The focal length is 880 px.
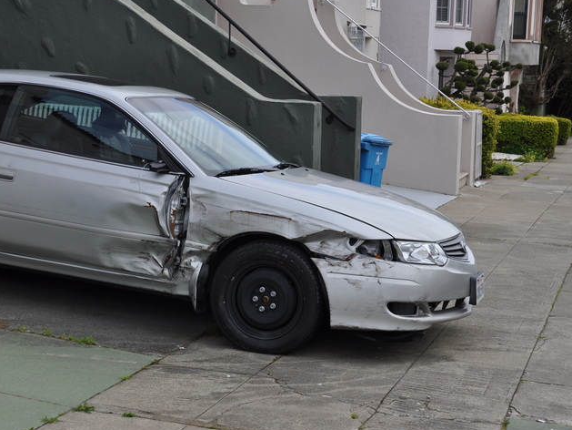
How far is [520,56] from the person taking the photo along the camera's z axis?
1362 inches

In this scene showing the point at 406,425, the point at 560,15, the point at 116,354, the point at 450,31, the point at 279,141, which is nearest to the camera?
the point at 406,425

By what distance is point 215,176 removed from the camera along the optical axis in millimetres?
6110

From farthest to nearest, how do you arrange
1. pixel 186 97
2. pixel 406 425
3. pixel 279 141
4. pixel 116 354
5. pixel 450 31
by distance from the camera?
pixel 450 31 > pixel 279 141 > pixel 186 97 > pixel 116 354 > pixel 406 425

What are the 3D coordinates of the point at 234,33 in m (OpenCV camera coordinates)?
(-0.88, -3.10, 15.09)

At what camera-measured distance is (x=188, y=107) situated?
6974 mm

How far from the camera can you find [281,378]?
5534mm

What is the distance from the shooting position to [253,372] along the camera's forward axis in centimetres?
562

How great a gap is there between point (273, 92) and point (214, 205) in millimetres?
5099

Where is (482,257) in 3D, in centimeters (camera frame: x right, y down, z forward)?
(218, 47, 991)

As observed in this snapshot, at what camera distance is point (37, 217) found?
623cm

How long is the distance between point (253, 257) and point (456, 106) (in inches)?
477

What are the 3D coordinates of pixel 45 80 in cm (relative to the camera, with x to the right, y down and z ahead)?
(-181, -101, 659)

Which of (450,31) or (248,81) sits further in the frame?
(450,31)

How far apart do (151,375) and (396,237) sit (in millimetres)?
1803

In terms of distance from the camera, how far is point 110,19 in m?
9.31

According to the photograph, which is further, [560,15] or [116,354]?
[560,15]

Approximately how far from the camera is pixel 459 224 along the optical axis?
12.3 meters

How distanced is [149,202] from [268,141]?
3.41m

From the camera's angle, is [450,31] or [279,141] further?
[450,31]

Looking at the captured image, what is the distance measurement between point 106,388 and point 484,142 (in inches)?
565

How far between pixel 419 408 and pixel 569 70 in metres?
36.2

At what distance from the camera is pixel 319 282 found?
19.0 feet
